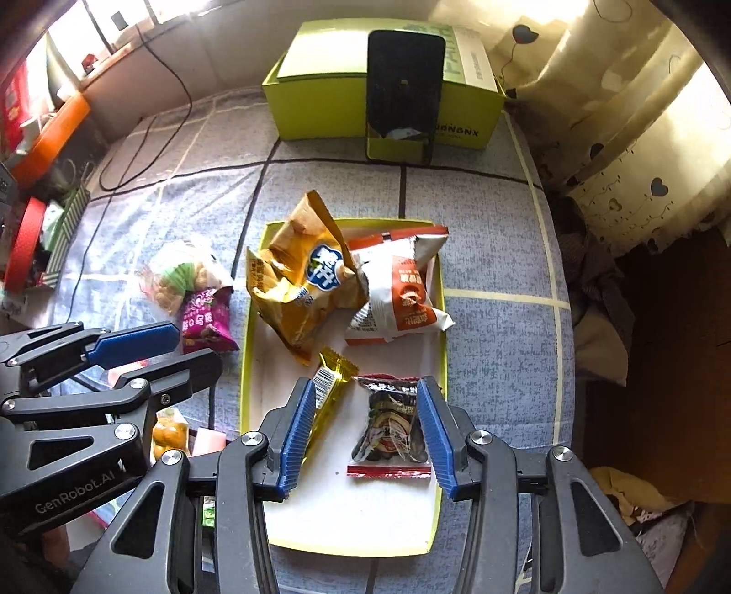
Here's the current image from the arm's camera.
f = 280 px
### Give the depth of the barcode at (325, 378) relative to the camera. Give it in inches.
In this image, the depth of the barcode at (325, 378) is roughly 8.1 inches.

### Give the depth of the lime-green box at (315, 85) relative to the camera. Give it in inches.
In this image, the depth of the lime-green box at (315, 85) is roughly 9.0 inches.

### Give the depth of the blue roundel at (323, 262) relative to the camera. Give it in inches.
In this image, the depth of the blue roundel at (323, 262) is roughly 7.8 inches.

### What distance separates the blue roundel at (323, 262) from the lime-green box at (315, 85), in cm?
A string stretched from the blue roundel at (323, 262) to the lime-green box at (315, 85) would measure 21.3 centimeters.

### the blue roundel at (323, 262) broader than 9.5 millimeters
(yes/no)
Yes.

